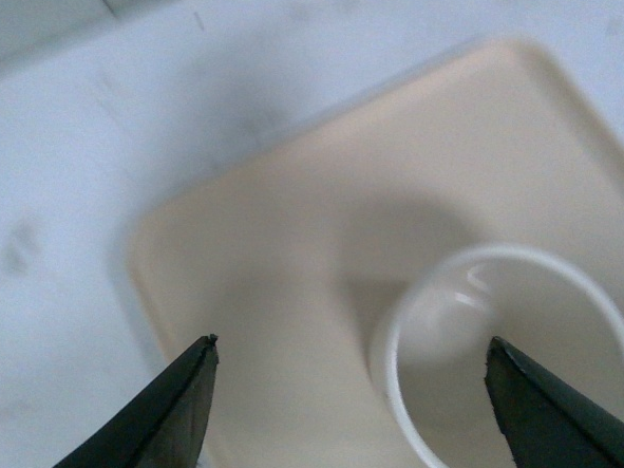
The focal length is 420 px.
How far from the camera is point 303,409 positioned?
0.726 ft

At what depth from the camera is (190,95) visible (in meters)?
0.267

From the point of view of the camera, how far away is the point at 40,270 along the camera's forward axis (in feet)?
0.770

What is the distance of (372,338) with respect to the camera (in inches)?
9.10

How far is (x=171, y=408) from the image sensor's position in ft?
0.244

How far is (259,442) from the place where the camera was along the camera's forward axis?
0.709 ft

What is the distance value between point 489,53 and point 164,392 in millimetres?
290

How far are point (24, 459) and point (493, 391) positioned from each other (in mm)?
236

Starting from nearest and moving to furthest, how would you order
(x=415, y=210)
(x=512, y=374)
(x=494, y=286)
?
(x=512, y=374) → (x=494, y=286) → (x=415, y=210)

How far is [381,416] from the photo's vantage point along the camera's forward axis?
8.71 inches

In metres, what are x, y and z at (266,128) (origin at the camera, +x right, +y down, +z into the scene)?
(-0.028, -0.065, 0.261)

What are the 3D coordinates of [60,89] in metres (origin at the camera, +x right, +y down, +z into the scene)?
(-0.159, -0.092, 0.264)

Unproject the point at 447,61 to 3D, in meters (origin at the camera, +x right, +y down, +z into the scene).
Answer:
(0.088, -0.113, 0.279)

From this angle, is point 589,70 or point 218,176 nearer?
point 218,176

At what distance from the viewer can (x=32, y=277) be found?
23.4 cm

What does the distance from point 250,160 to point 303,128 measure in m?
0.038

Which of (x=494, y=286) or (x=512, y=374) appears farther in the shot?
(x=494, y=286)

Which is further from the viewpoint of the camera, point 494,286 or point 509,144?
point 509,144

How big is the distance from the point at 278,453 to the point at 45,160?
0.714ft

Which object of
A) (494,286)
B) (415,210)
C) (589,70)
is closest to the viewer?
(494,286)

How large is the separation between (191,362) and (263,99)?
0.212m

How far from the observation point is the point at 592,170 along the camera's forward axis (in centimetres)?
26.1

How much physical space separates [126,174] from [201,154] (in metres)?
0.046
